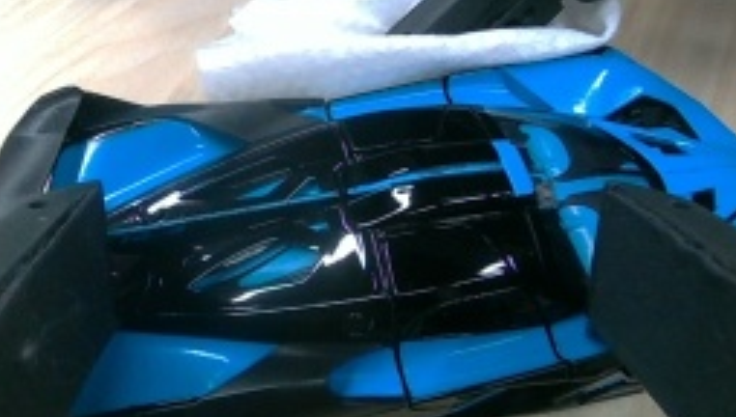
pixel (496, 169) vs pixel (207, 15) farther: pixel (207, 15)
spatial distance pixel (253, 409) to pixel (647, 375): 51mm
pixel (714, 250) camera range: 75mm
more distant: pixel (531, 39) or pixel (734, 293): pixel (531, 39)
